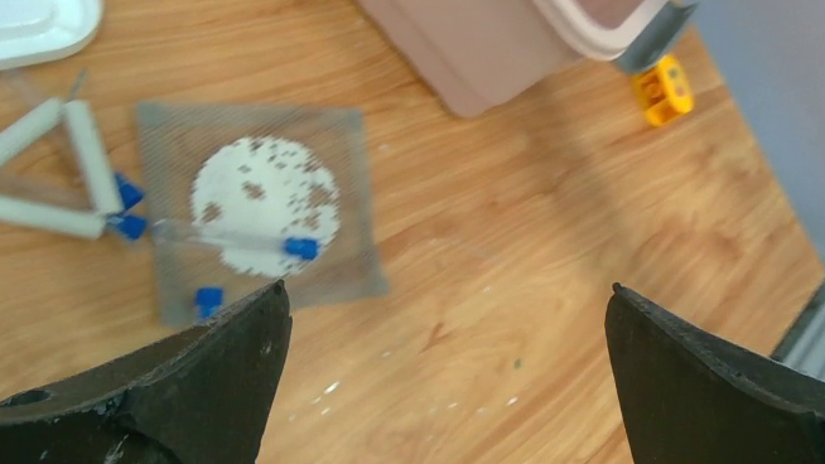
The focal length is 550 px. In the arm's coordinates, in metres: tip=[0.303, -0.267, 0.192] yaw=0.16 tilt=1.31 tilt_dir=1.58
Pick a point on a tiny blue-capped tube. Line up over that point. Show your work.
Tiny blue-capped tube: at (208, 295)
Where the gripper would land: (283, 371)
Offset right in the picture ≈ -0.046 m
Offset up in the picture ≈ 0.031 m
Picture right, in the arm's axes = (cos(yaw), sin(yaw)) = (cos(0.16), sin(0.16)) = (0.987, 0.159)
Picture up, in the arm's axes = (-sin(yaw), cos(yaw)) = (-0.159, 0.987)
Move = offset right × picture right + offset up × picture up = -0.046 × (0.987, 0.159) + 0.031 × (-0.159, 0.987) = (-0.050, 0.023) m
Target = tip + move = (0.303, -0.267) + (-0.050, 0.023) = (0.253, -0.244) m
Distance to move = √((-0.050)² + 0.023²) = 0.055 m
Lined up before moving (within 0.02 m)? 0.055 ≥ 0.02, so no
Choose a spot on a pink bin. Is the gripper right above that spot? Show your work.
Pink bin: at (501, 0)
Where the gripper would land: (283, 371)
Offset right in the picture ≈ 0.066 m
Offset up in the picture ≈ 0.192 m
Picture right, in the arm's axes = (cos(yaw), sin(yaw)) = (cos(0.16), sin(0.16)) = (0.987, 0.159)
Picture up, in the arm's axes = (-sin(yaw), cos(yaw)) = (-0.159, 0.987)
Move = offset right × picture right + offset up × picture up = 0.066 × (0.987, 0.159) + 0.192 × (-0.159, 0.987) = (0.035, 0.200) m
Target = tip + move = (0.303, -0.267) + (0.035, 0.200) = (0.338, -0.067) m
Distance to move = √(0.035² + 0.200²) = 0.203 m
Lined up (within 0.02 m)? 0.203 ≥ 0.02, so no
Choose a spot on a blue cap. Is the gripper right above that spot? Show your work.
Blue cap: at (300, 246)
Where the gripper would land: (283, 371)
Offset right in the picture ≈ -0.001 m
Offset up in the picture ≈ 0.067 m
Picture right, in the arm's axes = (cos(yaw), sin(yaw)) = (cos(0.16), sin(0.16)) = (0.987, 0.159)
Picture up, in the arm's axes = (-sin(yaw), cos(yaw)) = (-0.159, 0.987)
Move = offset right × picture right + offset up × picture up = -0.001 × (0.987, 0.159) + 0.067 × (-0.159, 0.987) = (-0.012, 0.066) m
Target = tip + move = (0.303, -0.267) + (-0.012, 0.066) = (0.291, -0.201) m
Distance to move = √((-0.012)² + 0.066²) = 0.067 m
Lined up (within 0.02 m)? 0.067 ≥ 0.02, so no
